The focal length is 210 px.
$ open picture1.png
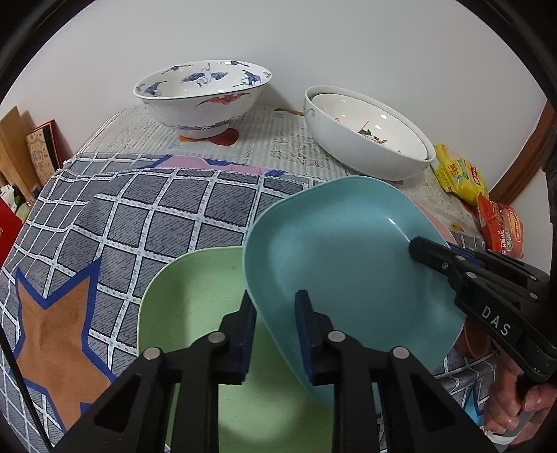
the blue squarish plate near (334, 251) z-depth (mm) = 141
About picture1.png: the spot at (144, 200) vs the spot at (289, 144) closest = spot at (144, 200)
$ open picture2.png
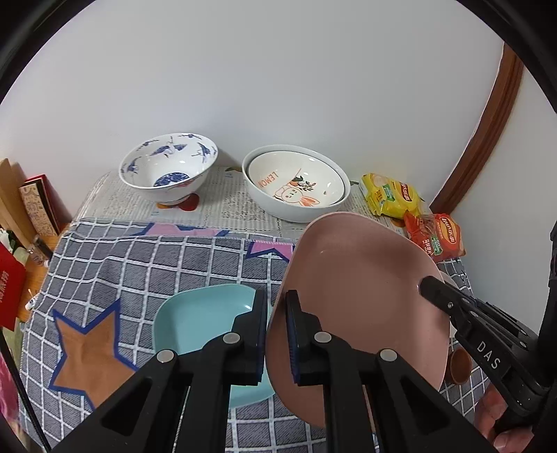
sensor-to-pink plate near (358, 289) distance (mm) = 148
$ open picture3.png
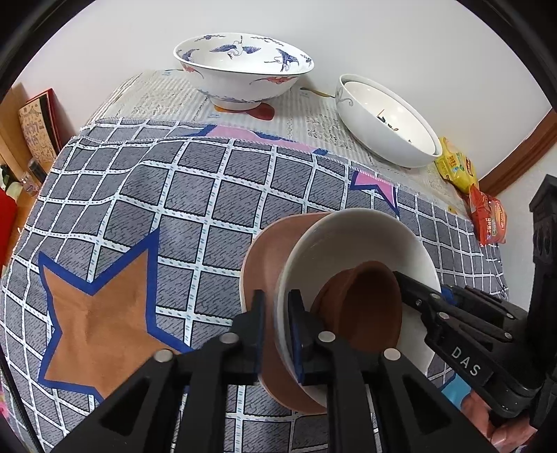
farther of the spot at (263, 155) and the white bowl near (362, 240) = spot at (263, 155)
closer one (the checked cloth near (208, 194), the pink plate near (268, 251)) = pink plate
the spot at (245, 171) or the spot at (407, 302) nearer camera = spot at (407, 302)
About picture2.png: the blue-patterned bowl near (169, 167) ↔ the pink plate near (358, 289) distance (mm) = 412
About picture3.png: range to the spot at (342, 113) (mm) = 249
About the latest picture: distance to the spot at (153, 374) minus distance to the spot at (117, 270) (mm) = -75
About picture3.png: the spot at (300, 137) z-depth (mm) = 247
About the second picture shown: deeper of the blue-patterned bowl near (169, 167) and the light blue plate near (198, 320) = blue-patterned bowl
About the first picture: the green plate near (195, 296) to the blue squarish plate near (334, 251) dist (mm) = 99
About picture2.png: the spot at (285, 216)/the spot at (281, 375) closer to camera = spot at (281, 375)
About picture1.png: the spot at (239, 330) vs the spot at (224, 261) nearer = spot at (239, 330)
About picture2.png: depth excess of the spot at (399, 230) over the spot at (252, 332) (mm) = 340
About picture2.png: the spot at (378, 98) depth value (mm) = 337
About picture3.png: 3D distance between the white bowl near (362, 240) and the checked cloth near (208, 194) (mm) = 124
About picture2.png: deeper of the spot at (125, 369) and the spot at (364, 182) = spot at (364, 182)
